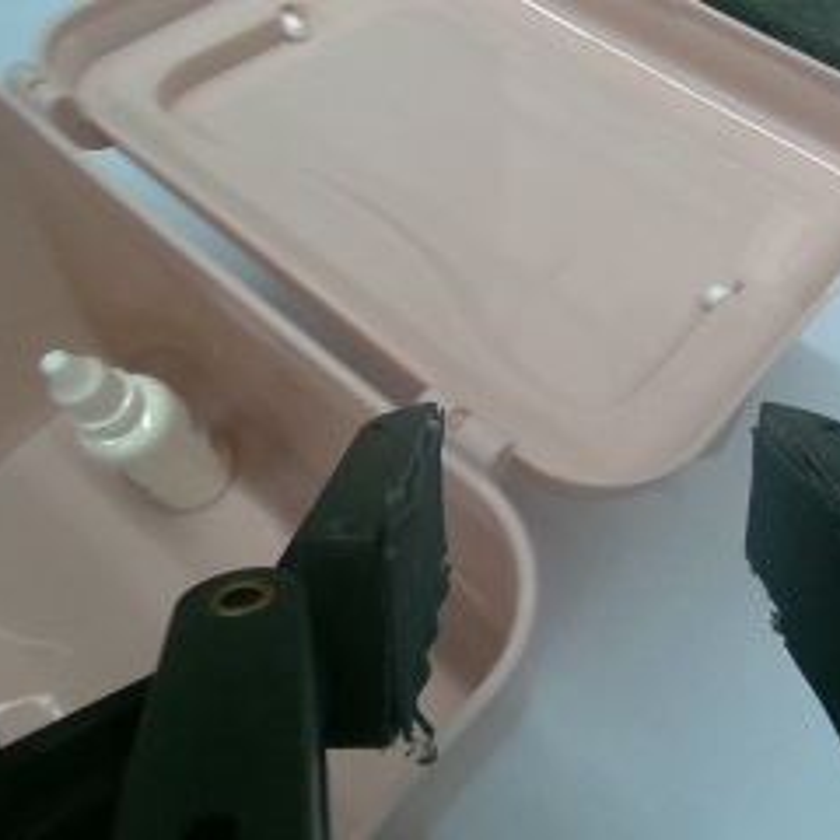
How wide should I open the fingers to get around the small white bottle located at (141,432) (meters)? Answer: 0.03 m
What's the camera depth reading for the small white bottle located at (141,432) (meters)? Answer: 0.23 m
